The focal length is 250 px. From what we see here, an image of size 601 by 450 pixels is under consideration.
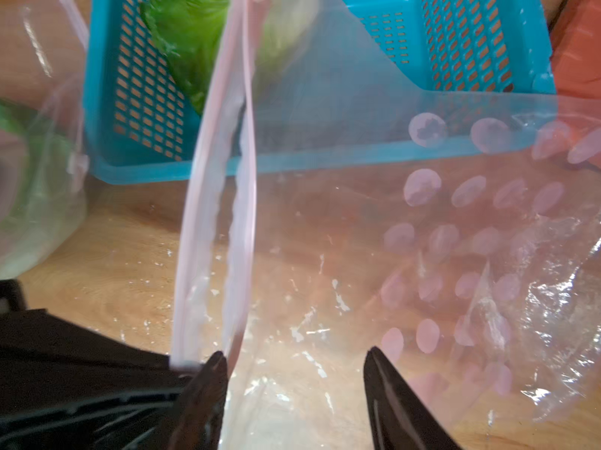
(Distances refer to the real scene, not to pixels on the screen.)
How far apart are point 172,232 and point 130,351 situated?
203 mm

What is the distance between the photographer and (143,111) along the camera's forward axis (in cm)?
25.1

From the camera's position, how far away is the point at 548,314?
248mm

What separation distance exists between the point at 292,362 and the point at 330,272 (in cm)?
9.5

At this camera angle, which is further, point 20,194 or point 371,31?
point 371,31

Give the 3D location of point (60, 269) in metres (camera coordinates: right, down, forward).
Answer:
(-0.287, 0.049, 0.299)

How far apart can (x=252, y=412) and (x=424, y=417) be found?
248 millimetres

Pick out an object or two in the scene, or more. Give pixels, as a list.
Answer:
- clear zipper bag [452,242]

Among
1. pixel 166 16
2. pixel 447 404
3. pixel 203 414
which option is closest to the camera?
pixel 203 414

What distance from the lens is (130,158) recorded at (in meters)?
0.230

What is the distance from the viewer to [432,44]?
0.281 m

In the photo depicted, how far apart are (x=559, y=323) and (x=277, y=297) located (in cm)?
27.5

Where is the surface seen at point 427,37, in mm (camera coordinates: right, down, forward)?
(146, -201, 286)

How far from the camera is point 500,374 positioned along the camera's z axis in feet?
0.801

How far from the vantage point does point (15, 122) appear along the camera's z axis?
0.759ft

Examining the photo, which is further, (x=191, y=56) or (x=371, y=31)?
(x=371, y=31)

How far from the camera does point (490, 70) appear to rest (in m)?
0.209

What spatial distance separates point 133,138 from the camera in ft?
0.775
